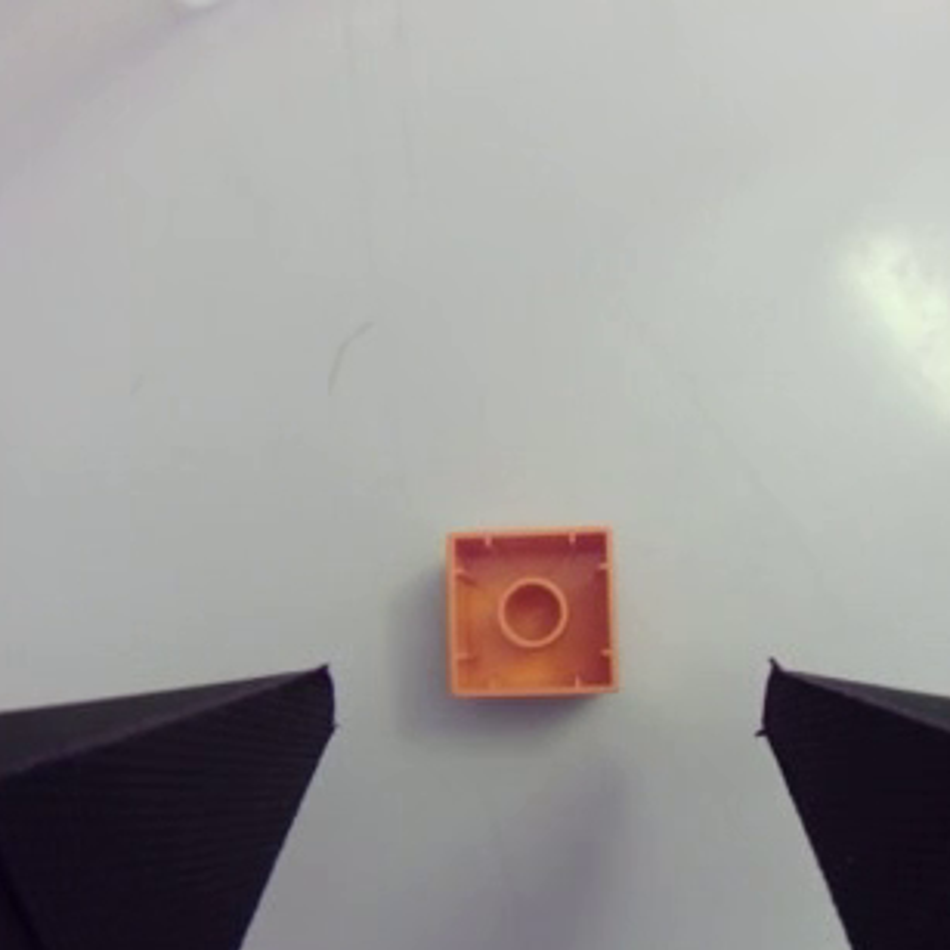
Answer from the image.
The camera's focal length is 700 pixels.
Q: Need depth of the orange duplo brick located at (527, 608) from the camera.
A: ~13.3 cm
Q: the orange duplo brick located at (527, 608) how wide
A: ~3.2 cm
